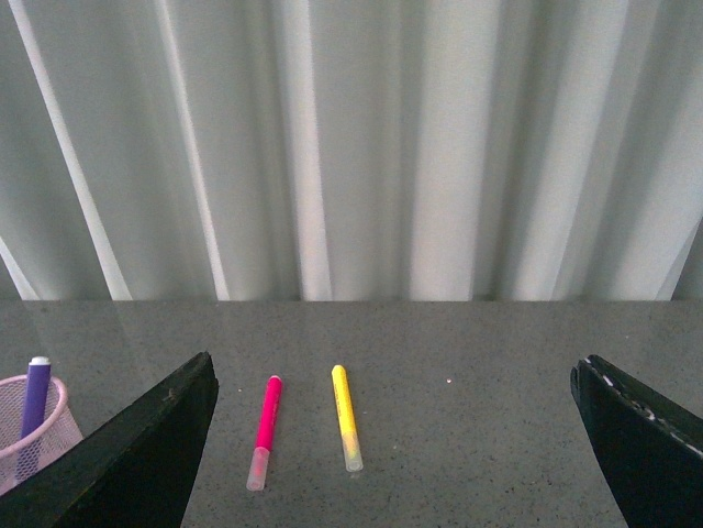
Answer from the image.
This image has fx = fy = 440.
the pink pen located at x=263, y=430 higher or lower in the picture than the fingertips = lower
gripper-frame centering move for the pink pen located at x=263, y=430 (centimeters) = 10 left / 29 down
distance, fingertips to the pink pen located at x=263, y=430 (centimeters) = 37
